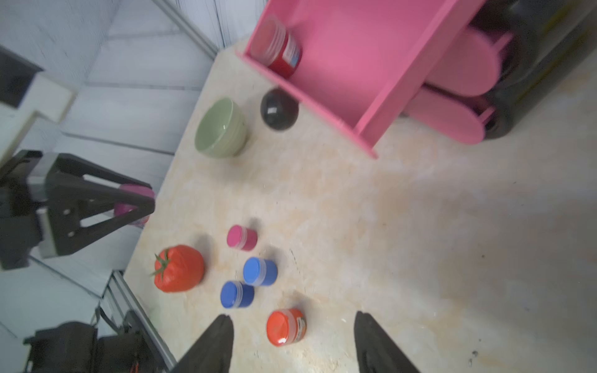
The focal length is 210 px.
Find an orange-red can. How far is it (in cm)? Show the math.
Position in the image: (285, 328)
Edges: (266, 331), (306, 322)
Size in the image = sqrt((306 - 266)^2 + (331 - 322)^2) = 41 px
Real size ≈ 4.4 cm
Distance from the camera = focal length * real size / size in the image = 210 * 4.4 / 41 = 22.5 cm
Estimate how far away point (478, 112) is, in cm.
16.4
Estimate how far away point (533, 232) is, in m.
0.156
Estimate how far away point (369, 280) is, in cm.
21.2
